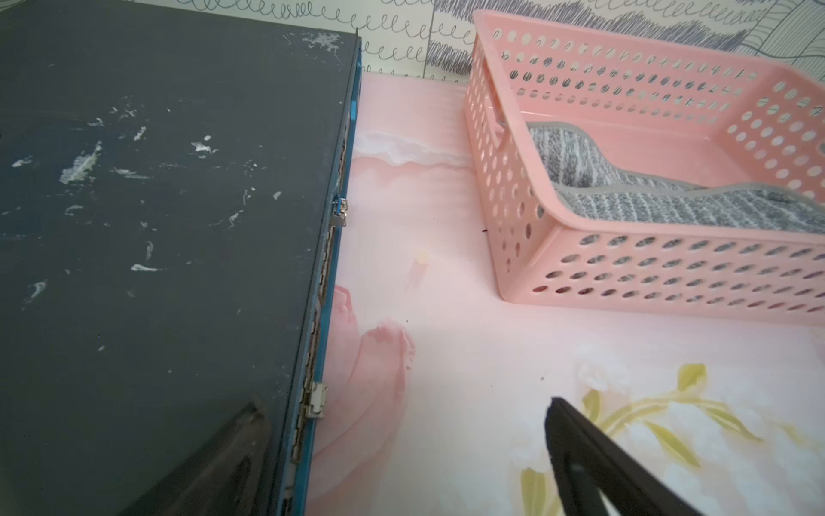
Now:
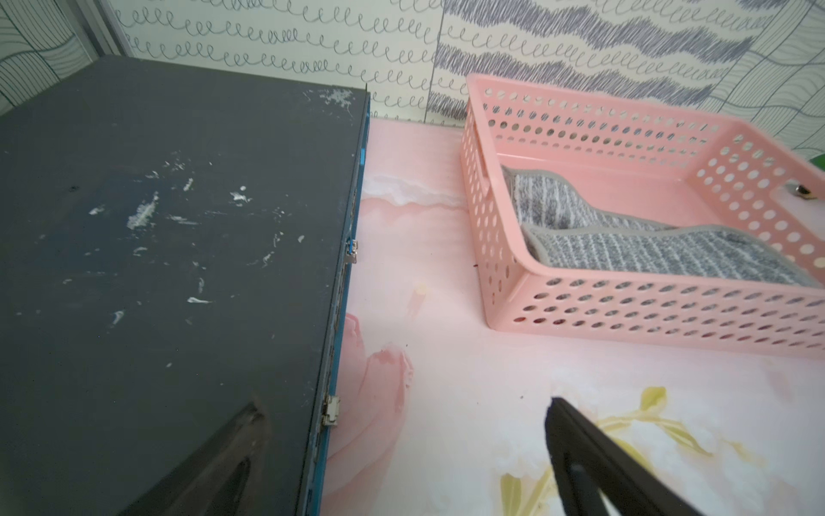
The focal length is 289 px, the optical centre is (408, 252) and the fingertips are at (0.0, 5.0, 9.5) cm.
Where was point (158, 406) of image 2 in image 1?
[85, 400]
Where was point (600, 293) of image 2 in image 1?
[641, 254]
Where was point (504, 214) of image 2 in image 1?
[526, 158]
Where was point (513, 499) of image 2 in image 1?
[536, 498]
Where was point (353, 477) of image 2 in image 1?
[345, 477]
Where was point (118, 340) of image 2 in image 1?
[38, 318]
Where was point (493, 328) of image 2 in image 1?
[507, 300]
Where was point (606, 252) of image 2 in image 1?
[634, 213]
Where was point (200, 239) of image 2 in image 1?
[151, 196]
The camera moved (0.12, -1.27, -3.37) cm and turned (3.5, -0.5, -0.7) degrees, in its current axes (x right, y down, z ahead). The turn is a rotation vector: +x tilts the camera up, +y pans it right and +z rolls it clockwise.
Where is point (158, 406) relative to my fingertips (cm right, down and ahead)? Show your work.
Same point in image 1: (85, 400)
Lens distortion: small
With the camera's turn undone = (85, 400) rotated by (-3.5, 0.5, 0.7) degrees = (78, 417)
Disparity in x = 78 - 158 = -80 px
Pixels from centre = 78 - 408 = -330 px
Depth = (focal length * move right - pixels from centre * move ahead) / disparity = (289 * 0.12 - (-330) * (-3.37)) / (-80) = (34.68 - 1112.1) / (-80) = -1077.42 / (-80) = 13.5 cm
Right of the camera: about -11.7 cm
Down from the camera: about 6.8 cm
From the fingertips = (right, down, depth) - fingertips = (-11.7, 6.8, 13.5) - (0.0, 5.0, 9.5) = (-11.7, 1.8, 4.0) cm
Would closing now pinch that exact spot? no
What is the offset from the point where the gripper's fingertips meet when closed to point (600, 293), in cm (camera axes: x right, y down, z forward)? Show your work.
Same point in image 1: (641, 254)
Lens distortion: small
With the camera's turn undone = (641, 254) rotated by (-3.5, 0.5, 0.7) degrees = (646, 275)
Disparity in x = 646 - 600 = 46 px
Pixels from centre = 646 - 408 = 238 px
Depth = (focal length * move right - pixels from centre * move ahead) / disparity = (289 * 0.12 - 238 * (-3.37)) / 46 = (34.68 - (-802.06)) / 46 = 836.74 / 46 = 18.2 cm
Right of the camera: about 12.1 cm
Down from the camera: about 2.4 cm
From the fingertips = (right, down, depth) - fingertips = (12.1, 2.4, 18.2) - (0.0, 5.0, 9.5) = (12.1, -2.6, 8.7) cm
Would closing now pinch that exact spot? no
